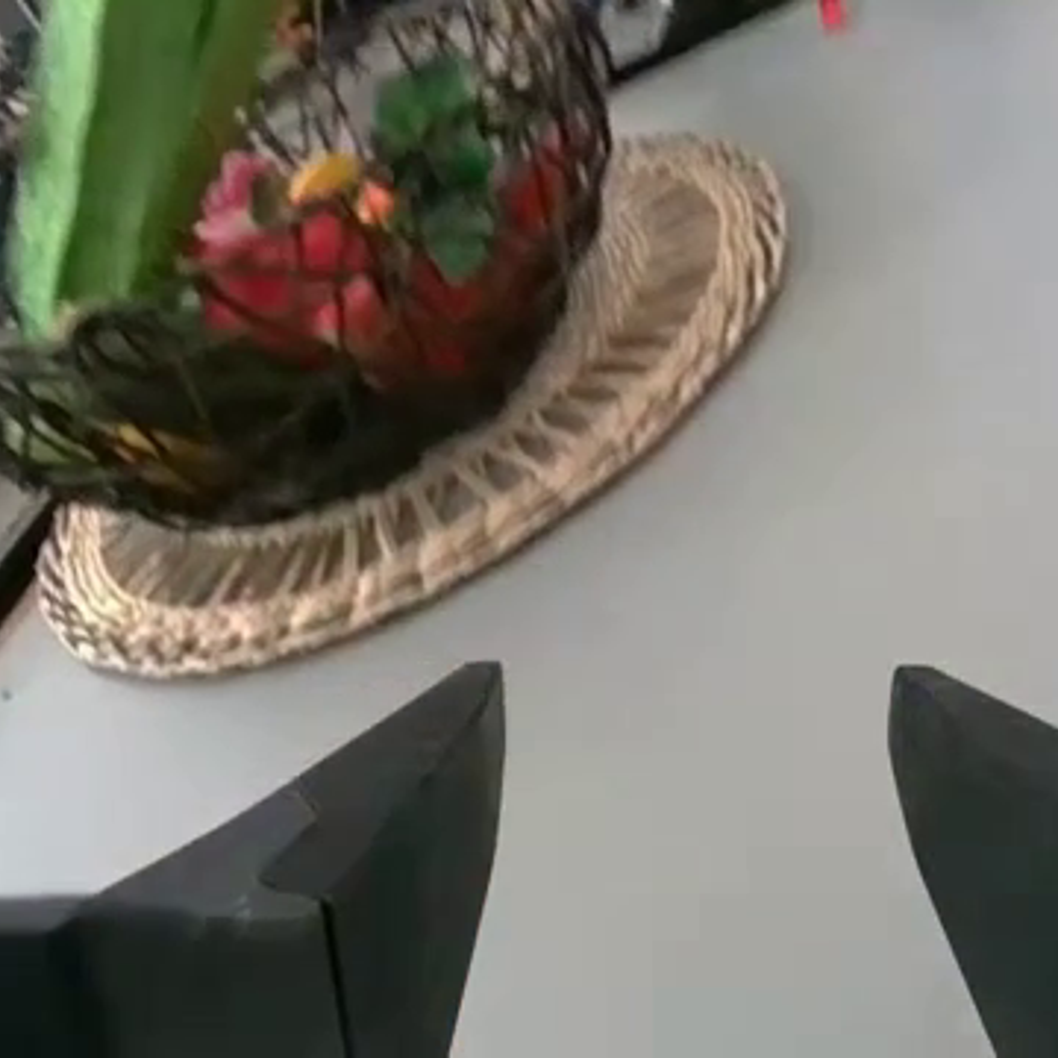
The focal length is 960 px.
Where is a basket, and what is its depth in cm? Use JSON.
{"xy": [230, 401], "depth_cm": 30.1}
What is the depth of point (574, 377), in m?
0.363
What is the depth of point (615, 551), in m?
0.287
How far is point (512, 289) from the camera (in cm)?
34.0
